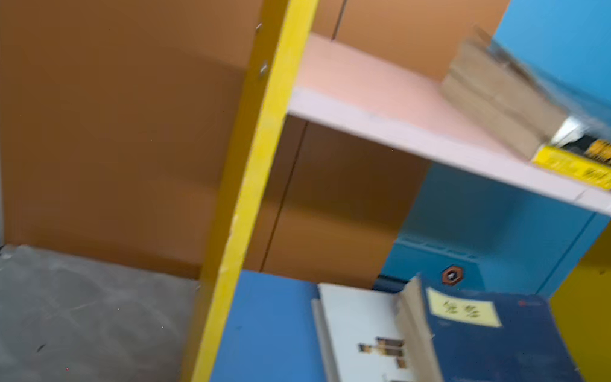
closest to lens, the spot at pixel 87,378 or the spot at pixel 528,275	spot at pixel 87,378
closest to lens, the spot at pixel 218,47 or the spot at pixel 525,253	spot at pixel 218,47
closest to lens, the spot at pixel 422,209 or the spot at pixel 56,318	spot at pixel 56,318
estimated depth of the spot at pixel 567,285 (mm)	563
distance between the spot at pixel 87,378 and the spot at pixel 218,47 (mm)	408
